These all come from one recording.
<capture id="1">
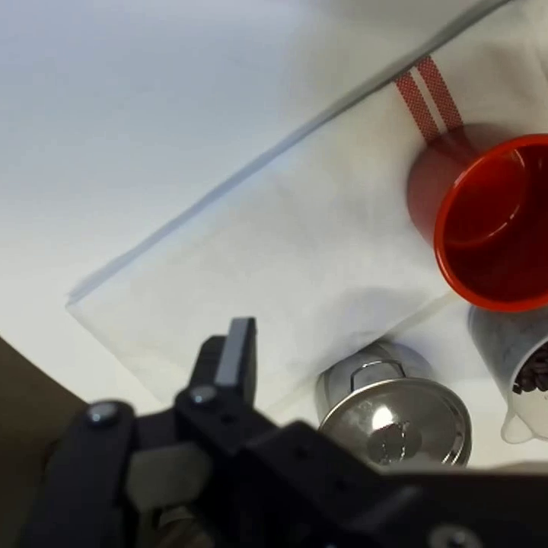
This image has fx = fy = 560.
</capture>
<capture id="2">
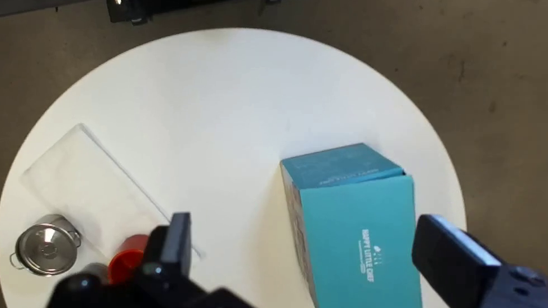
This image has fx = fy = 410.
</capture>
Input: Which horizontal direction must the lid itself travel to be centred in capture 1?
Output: Left
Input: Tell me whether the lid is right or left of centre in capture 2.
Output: Left
